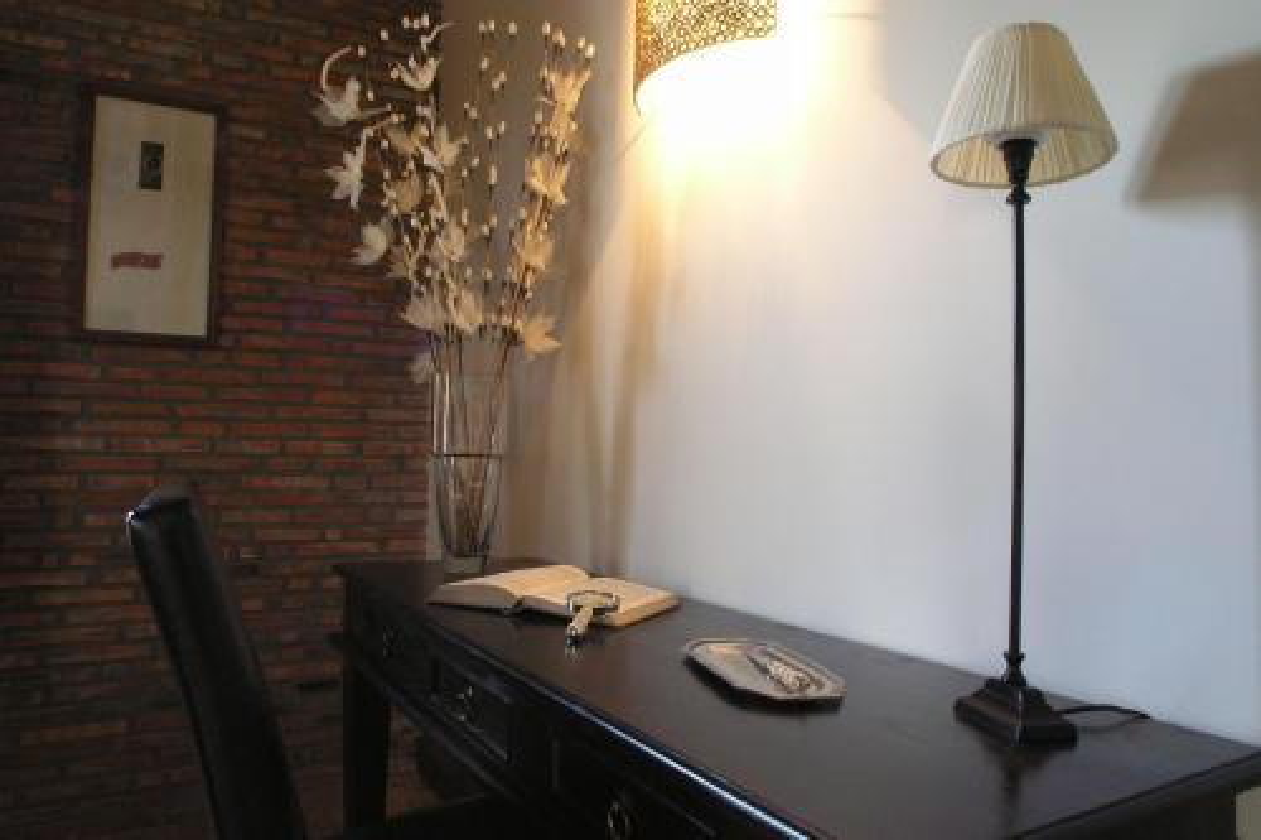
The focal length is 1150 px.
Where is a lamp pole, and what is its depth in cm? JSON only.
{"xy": [1015, 689], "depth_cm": 107.3}
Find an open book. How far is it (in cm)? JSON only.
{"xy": [553, 594], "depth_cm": 152.1}
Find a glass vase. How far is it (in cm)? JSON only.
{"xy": [467, 465], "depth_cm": 188.6}
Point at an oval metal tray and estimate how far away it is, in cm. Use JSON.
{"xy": [765, 669], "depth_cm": 117.4}
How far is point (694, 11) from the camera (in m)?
1.589
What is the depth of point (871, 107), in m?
1.437
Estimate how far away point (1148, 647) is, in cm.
113.2
